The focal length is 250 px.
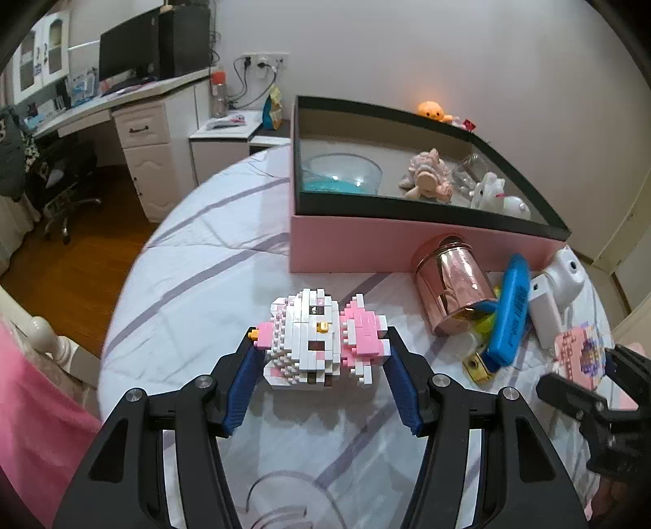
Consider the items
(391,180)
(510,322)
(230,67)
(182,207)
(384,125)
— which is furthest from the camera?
(230,67)

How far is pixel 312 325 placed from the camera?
98mm

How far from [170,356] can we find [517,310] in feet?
0.70

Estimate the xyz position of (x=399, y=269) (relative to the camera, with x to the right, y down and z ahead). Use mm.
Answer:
(56, 1, 167)

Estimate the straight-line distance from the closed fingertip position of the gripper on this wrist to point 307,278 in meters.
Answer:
0.04

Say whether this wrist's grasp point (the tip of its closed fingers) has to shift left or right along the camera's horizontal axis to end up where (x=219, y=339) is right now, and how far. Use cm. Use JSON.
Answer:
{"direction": "left", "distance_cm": 5.2}

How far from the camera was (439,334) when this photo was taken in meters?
0.14

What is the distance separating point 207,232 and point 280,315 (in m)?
0.10

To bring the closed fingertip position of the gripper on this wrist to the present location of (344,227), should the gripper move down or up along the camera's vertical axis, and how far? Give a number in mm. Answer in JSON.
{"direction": "up", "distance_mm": 57}

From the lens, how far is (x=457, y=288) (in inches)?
4.90

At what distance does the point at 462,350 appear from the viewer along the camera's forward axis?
13.5cm

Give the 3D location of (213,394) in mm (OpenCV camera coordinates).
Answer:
(-35, 42, 70)

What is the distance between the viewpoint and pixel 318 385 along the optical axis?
0.299 ft

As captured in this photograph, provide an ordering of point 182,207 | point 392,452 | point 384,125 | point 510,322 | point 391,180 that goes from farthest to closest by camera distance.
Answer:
point 384,125
point 391,180
point 182,207
point 510,322
point 392,452

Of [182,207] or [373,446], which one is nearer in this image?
[373,446]

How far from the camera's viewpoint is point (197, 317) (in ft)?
0.42

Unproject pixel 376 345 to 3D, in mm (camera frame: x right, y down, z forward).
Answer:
(22, 31, 94)

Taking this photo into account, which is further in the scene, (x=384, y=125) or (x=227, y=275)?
(x=384, y=125)

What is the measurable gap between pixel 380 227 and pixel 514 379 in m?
0.14

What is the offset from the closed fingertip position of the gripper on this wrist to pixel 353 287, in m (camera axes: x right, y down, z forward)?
(0.022, -0.022, 0.026)

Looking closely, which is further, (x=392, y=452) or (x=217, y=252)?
(x=217, y=252)

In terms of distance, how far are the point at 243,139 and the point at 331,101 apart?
831mm

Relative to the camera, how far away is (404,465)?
0.291ft

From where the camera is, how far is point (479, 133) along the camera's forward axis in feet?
3.59

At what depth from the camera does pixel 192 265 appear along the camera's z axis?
150 millimetres

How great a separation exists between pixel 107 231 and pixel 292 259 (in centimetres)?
154.1

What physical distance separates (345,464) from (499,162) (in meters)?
0.38
